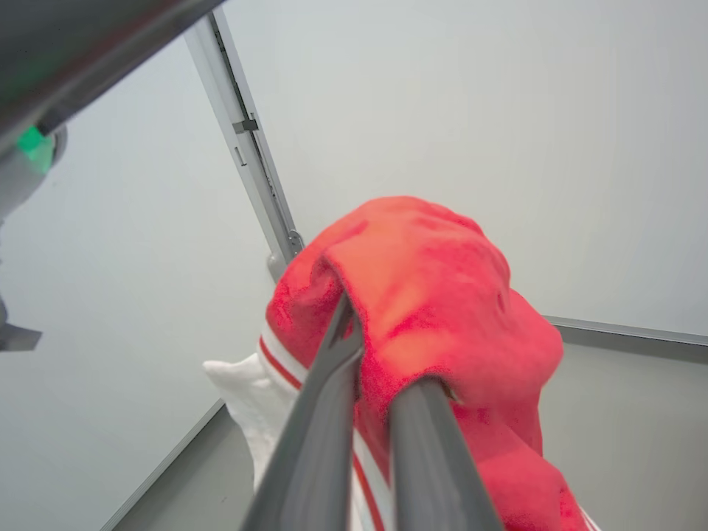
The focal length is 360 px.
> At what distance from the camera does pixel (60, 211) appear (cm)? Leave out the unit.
44.1
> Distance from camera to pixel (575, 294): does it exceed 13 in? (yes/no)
yes
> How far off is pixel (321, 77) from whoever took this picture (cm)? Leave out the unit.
61.9
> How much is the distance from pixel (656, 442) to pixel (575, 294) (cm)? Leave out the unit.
24.2
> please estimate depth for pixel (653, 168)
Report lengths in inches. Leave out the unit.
18.4
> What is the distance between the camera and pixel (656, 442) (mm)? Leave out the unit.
511
